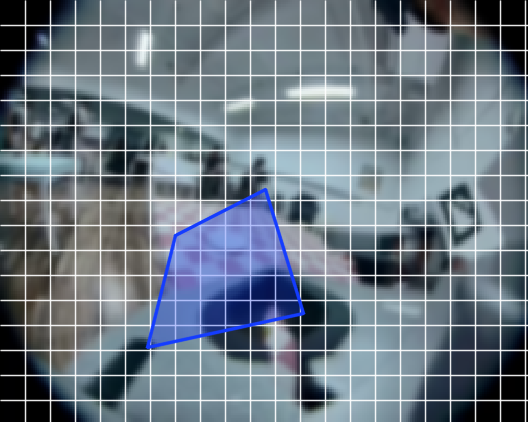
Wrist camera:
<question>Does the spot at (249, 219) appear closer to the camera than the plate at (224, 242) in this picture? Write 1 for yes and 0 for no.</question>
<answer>0</answer>
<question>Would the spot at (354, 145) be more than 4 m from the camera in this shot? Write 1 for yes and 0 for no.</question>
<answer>0</answer>
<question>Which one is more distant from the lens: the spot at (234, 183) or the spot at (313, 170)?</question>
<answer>The spot at (234, 183).</answer>
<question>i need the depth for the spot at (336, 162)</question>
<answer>2.67 m.</answer>
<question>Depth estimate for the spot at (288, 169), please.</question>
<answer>3.40 m.</answer>
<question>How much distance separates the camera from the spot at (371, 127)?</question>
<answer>2.00 m.</answer>
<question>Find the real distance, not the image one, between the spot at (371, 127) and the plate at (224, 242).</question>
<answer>3.57 m.</answer>
